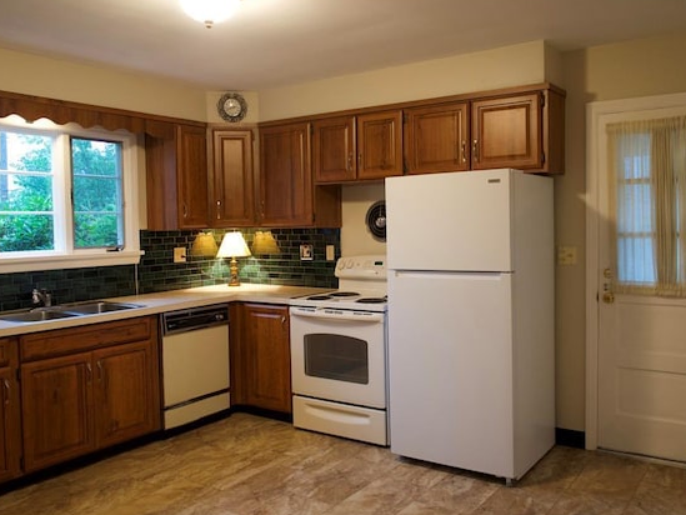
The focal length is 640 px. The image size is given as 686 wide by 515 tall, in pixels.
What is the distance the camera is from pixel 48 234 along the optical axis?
4013 millimetres

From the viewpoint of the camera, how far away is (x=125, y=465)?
356cm

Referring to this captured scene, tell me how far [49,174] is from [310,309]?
1.84 meters

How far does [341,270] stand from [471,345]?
1415mm

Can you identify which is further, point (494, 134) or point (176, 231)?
point (176, 231)

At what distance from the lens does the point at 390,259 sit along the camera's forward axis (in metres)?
3.53

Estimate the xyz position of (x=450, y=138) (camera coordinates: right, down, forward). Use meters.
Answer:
(0.63, -0.70, 3.75)

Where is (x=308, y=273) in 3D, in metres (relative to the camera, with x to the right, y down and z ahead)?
(-0.26, 0.12, 4.79)

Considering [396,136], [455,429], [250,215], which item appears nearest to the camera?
[455,429]

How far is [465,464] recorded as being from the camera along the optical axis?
334 cm

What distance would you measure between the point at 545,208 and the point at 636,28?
40.2 inches

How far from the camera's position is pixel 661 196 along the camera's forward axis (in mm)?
3433

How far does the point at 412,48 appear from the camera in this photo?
3592mm

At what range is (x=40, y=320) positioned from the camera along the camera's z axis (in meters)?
3.65

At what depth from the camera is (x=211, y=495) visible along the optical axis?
3166 mm

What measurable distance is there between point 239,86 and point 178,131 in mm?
545

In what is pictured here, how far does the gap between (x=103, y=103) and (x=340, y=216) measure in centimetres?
174

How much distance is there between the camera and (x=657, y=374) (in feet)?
11.6

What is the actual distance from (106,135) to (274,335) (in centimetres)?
174

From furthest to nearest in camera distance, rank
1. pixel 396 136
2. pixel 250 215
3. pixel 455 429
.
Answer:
pixel 250 215 → pixel 396 136 → pixel 455 429

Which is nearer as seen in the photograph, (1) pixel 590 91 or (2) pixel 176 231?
(1) pixel 590 91

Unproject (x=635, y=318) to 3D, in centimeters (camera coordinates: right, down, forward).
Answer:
(164, 34, 359)

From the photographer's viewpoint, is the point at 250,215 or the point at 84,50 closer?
the point at 84,50
